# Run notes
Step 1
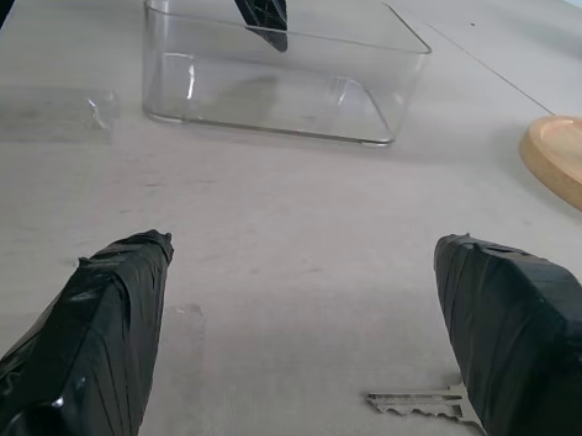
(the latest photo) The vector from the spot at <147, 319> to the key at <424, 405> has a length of 0.098 metres.
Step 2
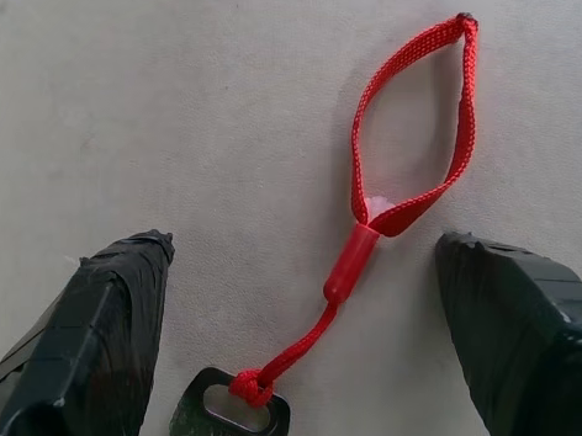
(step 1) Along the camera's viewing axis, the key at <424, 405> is 0.147 metres out.
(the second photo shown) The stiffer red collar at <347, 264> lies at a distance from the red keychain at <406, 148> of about 0.030 metres.
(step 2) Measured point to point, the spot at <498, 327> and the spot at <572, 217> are 0.040 metres apart.
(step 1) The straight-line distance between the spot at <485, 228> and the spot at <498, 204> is 0.029 metres.
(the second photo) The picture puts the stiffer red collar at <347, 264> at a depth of 0.100 metres.
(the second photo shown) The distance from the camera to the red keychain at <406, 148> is 0.108 metres.
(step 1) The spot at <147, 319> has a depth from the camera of 0.082 metres.
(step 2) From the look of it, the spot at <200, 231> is 0.110 metres from the camera.
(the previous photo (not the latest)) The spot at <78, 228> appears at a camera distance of 0.170 metres.
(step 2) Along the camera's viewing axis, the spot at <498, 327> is 0.079 metres out.
